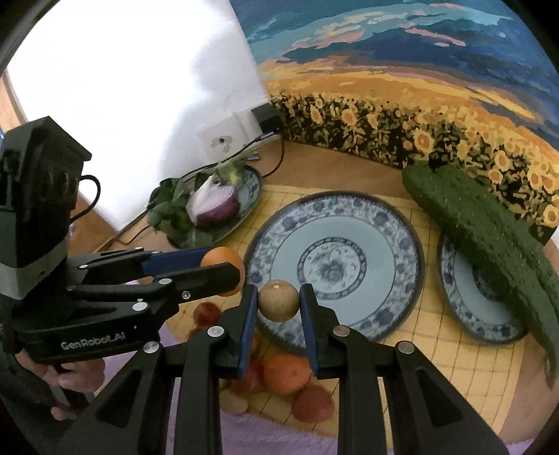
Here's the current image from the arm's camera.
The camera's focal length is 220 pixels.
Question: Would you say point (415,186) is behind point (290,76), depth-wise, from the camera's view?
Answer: No

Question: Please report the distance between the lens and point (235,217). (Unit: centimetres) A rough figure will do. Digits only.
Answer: 27

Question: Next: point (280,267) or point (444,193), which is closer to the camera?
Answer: point (444,193)

